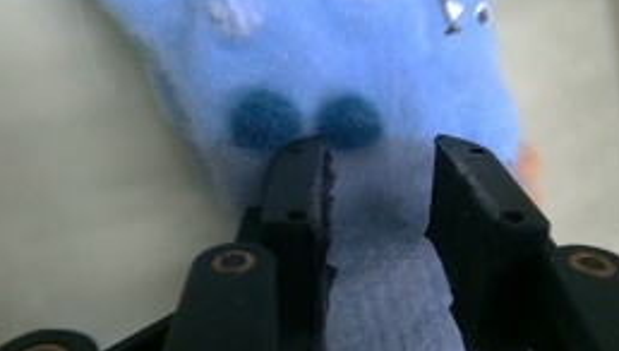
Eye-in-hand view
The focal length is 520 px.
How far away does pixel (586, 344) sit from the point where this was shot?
About 5.6 cm
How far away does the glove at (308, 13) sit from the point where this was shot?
About 10.5 cm
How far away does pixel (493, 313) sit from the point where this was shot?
About 7.4 cm
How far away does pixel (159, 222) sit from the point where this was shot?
About 12.5 cm
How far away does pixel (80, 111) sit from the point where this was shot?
About 11.7 cm
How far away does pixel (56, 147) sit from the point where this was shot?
About 11.6 cm
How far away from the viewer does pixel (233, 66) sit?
About 10.0 cm
